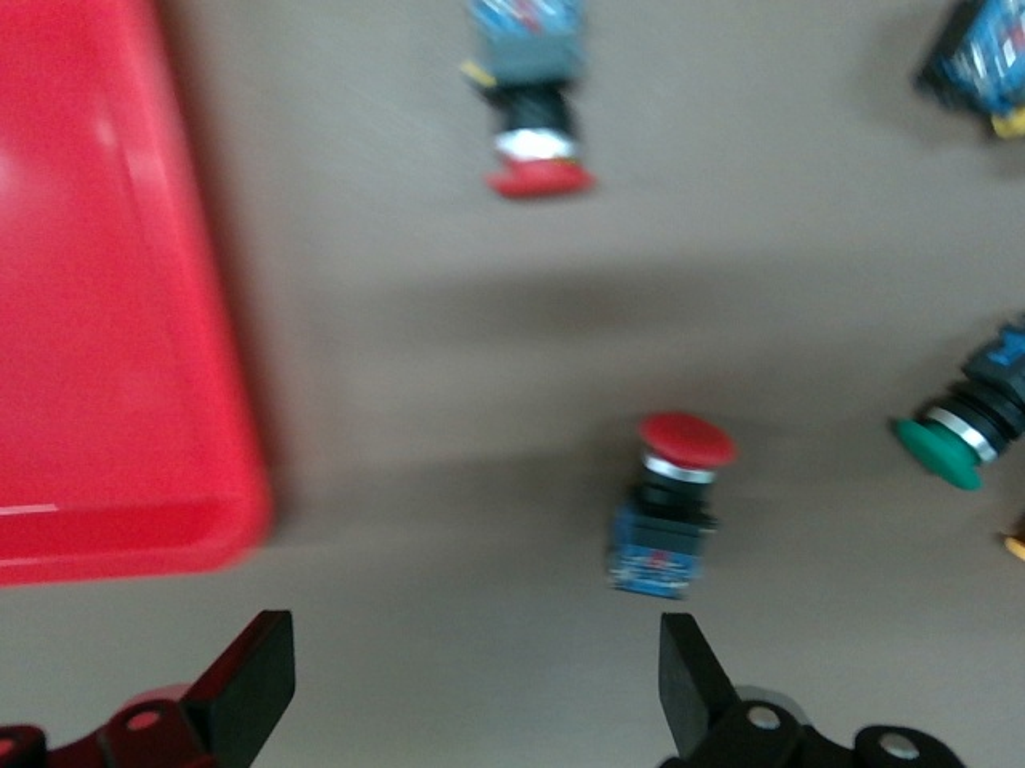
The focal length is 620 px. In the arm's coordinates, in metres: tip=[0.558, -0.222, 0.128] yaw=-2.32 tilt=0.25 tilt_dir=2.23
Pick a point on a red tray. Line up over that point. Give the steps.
Red tray: at (133, 476)
Going straight down, the gripper lands at: (505, 437)
Gap right in the picture ≈ -0.177 m
Gap up in the picture ≈ -0.017 m
Picture right, in the arm's axes = (cos(yaw), sin(yaw)) = (cos(-2.32), sin(-2.32)) = (-0.681, -0.732)
Picture up, in the arm's axes = (-sin(yaw), cos(yaw)) = (0.732, -0.681)
Move = gap right · picture right + gap up · picture up = -0.177 · (-0.681, -0.732) + (-0.017) · (0.732, -0.681) = (0.108, 0.141) m
New position = tip + move = (0.558, -0.222) + (0.108, 0.141) = (0.666, -0.081) m
Length of the move = √(0.108² + 0.141²) = 0.178 m
Lined up before moving (within 0.02 m)? 0.178 ≥ 0.02, so no
